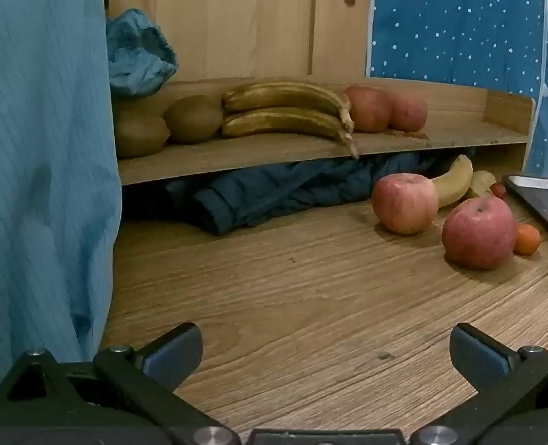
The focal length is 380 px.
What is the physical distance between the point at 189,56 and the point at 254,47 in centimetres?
8.2

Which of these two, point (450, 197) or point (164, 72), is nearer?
point (164, 72)

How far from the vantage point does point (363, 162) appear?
17.02 inches

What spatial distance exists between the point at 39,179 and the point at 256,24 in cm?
36.3

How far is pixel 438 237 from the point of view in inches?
13.71

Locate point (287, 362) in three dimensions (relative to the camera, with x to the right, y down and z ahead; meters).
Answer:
(0.006, 0.078, 0.205)

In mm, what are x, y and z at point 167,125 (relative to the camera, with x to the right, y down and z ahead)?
(-111, -99, 375)

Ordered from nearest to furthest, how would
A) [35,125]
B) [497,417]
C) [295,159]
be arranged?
[497,417]
[35,125]
[295,159]

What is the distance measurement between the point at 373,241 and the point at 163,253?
0.187 metres

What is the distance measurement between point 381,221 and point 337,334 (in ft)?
0.515

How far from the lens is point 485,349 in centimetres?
9.9

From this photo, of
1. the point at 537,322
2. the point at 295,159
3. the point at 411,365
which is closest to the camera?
the point at 411,365

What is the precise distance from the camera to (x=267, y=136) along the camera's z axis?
0.422m

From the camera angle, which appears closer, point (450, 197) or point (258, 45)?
point (450, 197)

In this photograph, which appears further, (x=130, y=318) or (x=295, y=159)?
(x=295, y=159)

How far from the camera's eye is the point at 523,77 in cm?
60.0

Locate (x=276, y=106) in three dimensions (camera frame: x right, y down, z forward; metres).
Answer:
(0.001, -0.135, 0.433)

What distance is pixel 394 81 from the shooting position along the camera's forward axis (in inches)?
20.51

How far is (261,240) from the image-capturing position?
34.4 cm

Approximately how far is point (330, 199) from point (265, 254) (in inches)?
4.92

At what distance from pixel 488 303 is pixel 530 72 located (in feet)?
2.008

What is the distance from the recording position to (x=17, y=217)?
140mm

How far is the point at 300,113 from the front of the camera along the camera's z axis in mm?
429
